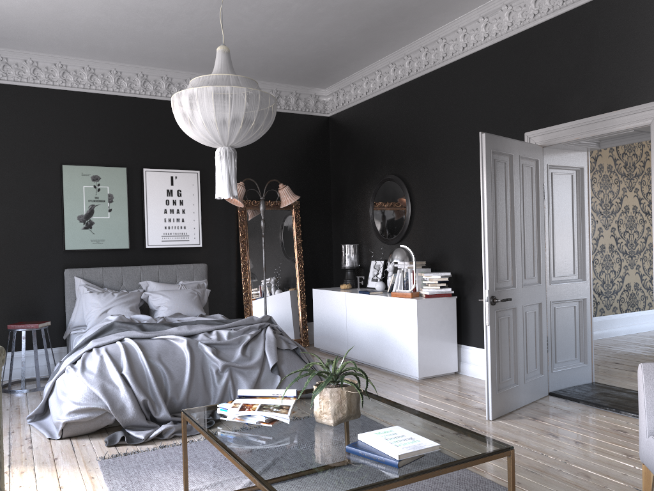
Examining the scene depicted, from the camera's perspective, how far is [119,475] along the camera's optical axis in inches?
147

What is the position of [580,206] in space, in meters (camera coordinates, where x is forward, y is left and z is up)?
(5.70, -2.56, 0.51)

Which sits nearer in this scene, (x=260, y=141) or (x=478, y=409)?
(x=478, y=409)

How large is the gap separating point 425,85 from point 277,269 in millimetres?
3317

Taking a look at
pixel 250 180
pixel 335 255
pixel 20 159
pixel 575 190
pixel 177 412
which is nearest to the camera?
pixel 177 412

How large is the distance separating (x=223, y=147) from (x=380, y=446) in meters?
2.63

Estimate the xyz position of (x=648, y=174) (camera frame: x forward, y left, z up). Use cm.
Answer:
(908, -516, 132)

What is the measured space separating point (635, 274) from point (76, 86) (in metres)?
8.54

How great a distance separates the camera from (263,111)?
4.08 metres

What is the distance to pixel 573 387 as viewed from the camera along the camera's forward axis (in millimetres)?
5578

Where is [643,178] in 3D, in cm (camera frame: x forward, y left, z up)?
(901, -504, 124)

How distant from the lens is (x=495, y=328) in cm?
471

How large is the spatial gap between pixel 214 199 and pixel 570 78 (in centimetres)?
482

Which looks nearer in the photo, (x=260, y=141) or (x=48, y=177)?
(x=48, y=177)

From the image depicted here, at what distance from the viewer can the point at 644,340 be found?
26.9 feet

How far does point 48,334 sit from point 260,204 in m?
3.00

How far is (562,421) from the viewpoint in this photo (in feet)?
15.1

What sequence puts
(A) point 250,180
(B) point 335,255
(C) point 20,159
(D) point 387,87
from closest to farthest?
(C) point 20,159, (D) point 387,87, (A) point 250,180, (B) point 335,255

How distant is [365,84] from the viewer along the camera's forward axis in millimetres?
7846

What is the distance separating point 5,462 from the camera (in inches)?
159

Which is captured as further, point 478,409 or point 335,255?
point 335,255

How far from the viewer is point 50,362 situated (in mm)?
6961

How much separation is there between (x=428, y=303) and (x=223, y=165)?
2932 millimetres
